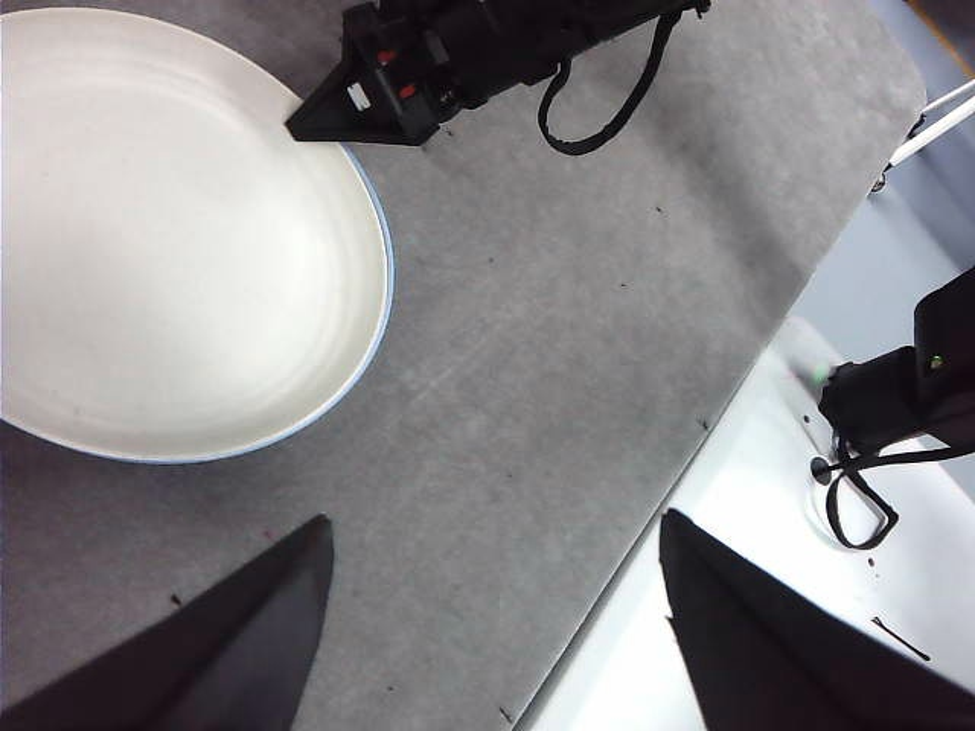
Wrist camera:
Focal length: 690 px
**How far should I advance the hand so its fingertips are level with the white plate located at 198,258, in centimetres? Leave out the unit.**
19.8

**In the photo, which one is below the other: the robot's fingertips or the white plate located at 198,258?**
the robot's fingertips

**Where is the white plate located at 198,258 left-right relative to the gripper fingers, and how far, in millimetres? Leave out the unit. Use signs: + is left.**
133

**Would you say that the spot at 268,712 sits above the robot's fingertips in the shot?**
no

